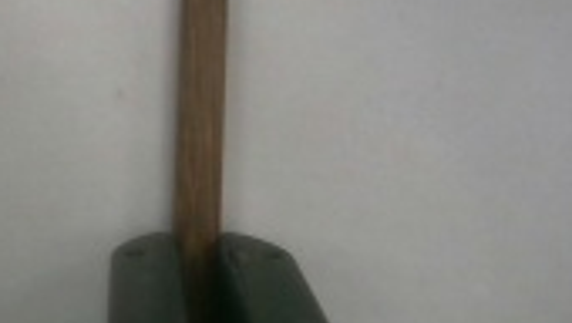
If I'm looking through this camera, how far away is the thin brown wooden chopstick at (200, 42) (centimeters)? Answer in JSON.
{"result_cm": 10.6}
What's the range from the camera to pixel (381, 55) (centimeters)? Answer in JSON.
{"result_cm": 11.4}
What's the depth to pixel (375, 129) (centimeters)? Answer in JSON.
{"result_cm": 11.4}
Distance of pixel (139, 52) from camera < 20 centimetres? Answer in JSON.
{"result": true}
